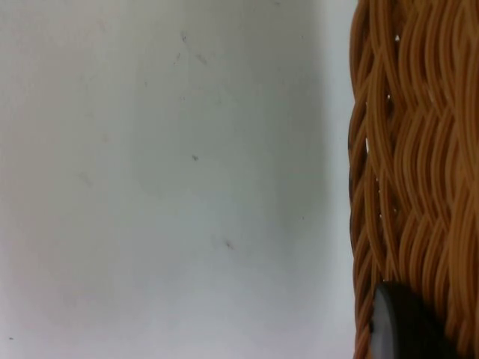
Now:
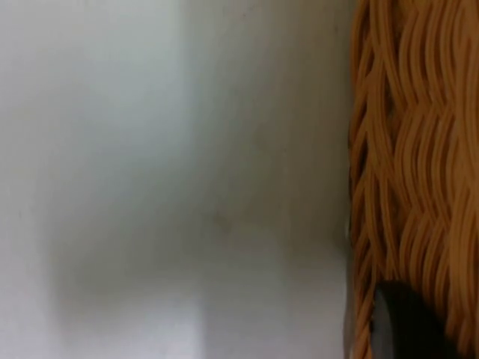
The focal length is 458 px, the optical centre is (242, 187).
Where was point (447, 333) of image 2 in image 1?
on the gripper
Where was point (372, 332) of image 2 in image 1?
on the gripper
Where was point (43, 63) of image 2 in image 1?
out of view
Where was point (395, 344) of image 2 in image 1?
on the gripper
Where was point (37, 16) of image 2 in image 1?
out of view
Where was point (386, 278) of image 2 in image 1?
on the gripper
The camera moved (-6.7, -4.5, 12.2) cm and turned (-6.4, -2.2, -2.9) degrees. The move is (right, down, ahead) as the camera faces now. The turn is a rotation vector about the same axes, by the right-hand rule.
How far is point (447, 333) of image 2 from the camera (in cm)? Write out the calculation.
In image 1: it moves with the camera, so can't triangulate
Depth by eye ≈ 10.1 cm
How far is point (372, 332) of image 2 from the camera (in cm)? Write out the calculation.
In image 1: it moves with the camera, so can't triangulate
Depth by eye ≈ 11.6 cm
